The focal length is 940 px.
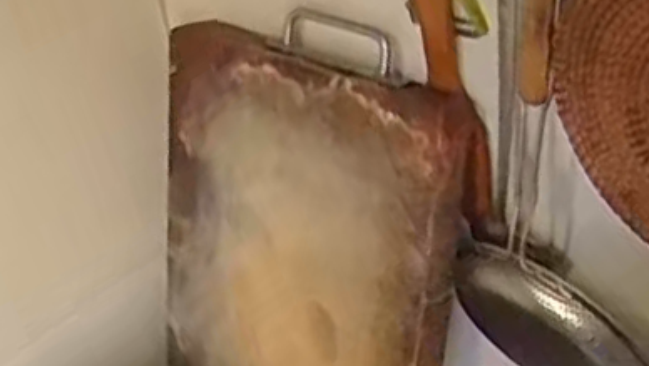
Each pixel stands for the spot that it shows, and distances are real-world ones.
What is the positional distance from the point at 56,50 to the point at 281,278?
0.918ft

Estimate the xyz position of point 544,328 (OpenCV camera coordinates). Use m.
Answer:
(0.145, 0.096, 0.621)

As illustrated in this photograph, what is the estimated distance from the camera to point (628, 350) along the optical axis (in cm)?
58.7

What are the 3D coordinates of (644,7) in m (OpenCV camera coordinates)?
(0.162, -0.089, 0.470)

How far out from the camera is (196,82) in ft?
2.524

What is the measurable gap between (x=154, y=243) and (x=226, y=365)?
0.145 m

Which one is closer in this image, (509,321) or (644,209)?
(644,209)

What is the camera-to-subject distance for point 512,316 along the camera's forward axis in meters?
0.647

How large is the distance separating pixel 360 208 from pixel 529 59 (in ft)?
0.577

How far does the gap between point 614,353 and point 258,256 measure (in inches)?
11.82

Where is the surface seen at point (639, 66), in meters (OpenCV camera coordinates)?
(0.168, -0.062, 0.494)

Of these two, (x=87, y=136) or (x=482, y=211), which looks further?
(x=87, y=136)

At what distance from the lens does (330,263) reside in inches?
28.23

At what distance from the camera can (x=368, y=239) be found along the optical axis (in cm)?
68.5

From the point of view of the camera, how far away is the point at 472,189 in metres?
0.691

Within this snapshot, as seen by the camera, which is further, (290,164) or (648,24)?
(290,164)

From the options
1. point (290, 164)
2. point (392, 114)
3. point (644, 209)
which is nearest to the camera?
point (644, 209)

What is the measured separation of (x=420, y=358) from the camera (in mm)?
687

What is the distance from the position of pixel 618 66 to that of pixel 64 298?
566mm

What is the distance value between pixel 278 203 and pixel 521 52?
244 mm

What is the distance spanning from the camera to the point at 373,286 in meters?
0.695

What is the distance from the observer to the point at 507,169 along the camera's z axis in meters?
0.642

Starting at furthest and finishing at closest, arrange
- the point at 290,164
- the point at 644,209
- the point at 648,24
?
the point at 290,164 → the point at 644,209 → the point at 648,24
